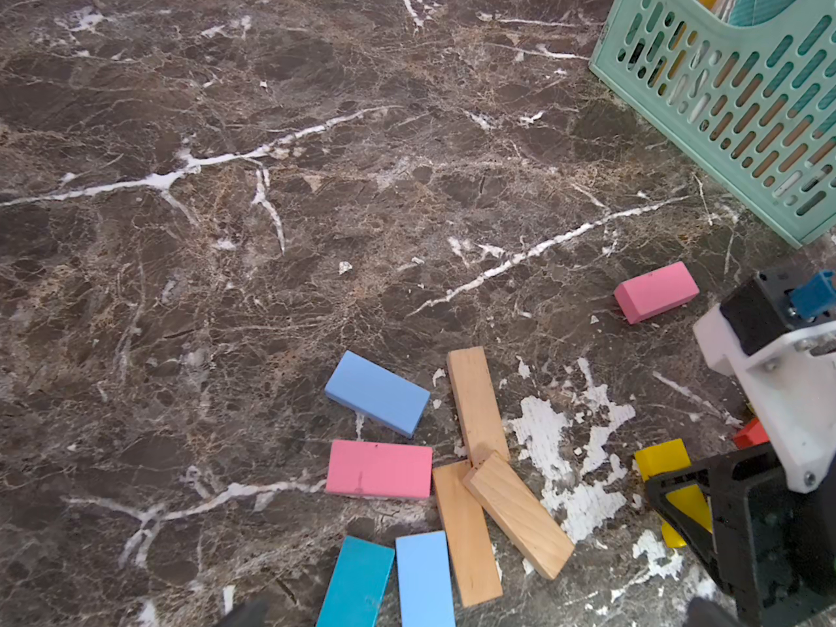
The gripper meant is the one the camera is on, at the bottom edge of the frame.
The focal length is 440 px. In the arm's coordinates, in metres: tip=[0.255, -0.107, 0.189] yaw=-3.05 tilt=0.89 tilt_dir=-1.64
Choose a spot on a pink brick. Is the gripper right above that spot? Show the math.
Pink brick: pixel (369, 467)
Going straight down, the gripper lands at: (416, 594)
Error right in the image ≈ -0.031 m
Error up in the image ≈ 0.064 m
Image right, in the arm's axes = (cos(yaw), sin(yaw)) = (cos(-3.05), sin(-3.05)) = (-0.996, -0.091)
Image up, in the arm's axes = (-sin(yaw), cos(yaw)) = (0.091, -0.996)
Move = error right · image right + error up · image up = -0.031 · (-0.996, -0.091) + 0.064 · (0.091, -0.996) = (0.037, -0.061) m
Goal = tip + move = (0.255, -0.107) + (0.037, -0.061) = (0.292, -0.168) m
Length of the move = √(0.037² + (-0.061)²) = 0.071 m
Lined up (within 0.02 m)? 0.071 ≥ 0.02, so no
